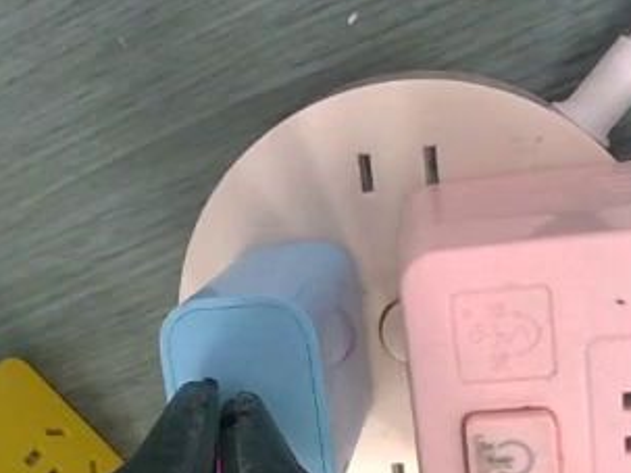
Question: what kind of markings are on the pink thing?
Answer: faint raised symbols inside rounded squares

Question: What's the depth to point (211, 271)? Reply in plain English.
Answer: Depth: 19.0 cm.

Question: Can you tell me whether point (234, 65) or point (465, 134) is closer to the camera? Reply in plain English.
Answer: Point (465, 134) is closer to the camera.

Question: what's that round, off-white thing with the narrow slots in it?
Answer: it looks like a round power strip or outlet base.

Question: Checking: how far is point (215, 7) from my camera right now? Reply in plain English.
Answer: The camera is 20.4 cm from point (215, 7).

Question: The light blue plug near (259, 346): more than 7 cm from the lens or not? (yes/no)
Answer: yes

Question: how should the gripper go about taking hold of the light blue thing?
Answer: grip it gently by two opposite sides and pull it straight away from the surface it's sitting on.

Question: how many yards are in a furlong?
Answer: 220 yards

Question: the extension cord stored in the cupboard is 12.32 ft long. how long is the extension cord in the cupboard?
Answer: 12.32 ft

